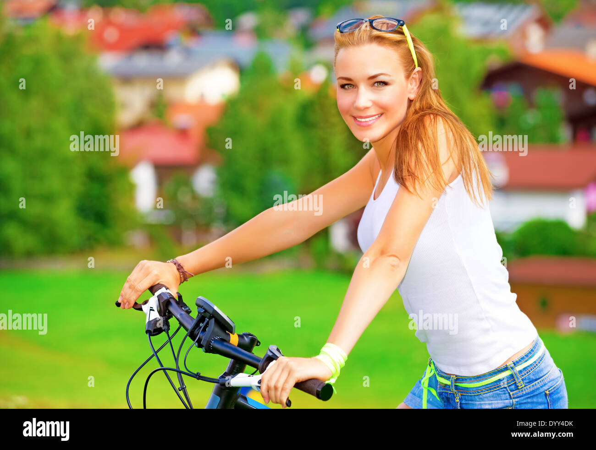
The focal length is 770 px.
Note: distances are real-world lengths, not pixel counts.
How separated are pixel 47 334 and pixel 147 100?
2255 centimetres

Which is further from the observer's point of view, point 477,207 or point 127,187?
point 127,187

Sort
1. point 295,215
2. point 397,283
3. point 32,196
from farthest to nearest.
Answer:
point 32,196 > point 295,215 > point 397,283

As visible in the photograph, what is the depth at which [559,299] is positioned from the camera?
26.3 m

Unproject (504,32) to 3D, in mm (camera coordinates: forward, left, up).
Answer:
(54719, -14739, 13772)

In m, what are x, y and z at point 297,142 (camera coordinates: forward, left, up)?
(34.34, 0.03, 3.70)

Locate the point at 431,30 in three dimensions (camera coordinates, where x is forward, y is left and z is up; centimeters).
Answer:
(3919, -682, 996)

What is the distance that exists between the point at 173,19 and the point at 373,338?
141ft

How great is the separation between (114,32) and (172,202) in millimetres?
31654

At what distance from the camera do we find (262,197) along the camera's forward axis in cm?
3369

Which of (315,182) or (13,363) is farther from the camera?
(315,182)

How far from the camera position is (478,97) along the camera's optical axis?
3788 centimetres

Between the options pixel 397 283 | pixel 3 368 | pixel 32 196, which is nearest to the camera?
pixel 397 283

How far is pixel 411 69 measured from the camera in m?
2.28

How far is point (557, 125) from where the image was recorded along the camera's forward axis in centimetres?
3722

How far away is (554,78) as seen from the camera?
38.8 m

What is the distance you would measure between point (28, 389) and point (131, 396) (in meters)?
3.59

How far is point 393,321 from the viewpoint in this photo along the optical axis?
30.8m

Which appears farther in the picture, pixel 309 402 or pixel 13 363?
pixel 13 363

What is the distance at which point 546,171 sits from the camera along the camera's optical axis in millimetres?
33562

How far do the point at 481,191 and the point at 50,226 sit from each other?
32169 mm

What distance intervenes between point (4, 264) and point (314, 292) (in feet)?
45.7

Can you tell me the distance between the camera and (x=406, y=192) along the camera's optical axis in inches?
82.4
